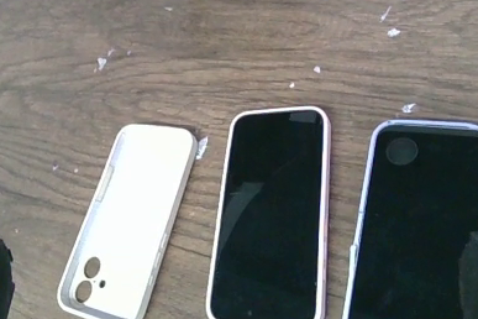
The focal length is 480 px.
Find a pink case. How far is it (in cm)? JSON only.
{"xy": [269, 218], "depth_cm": 32.0}
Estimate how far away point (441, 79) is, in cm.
33.2
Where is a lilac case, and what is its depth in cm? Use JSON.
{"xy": [421, 251], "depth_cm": 27.3}
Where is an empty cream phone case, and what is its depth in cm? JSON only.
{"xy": [131, 224], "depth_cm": 37.2}
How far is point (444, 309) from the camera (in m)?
0.255
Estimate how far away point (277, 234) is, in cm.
31.3
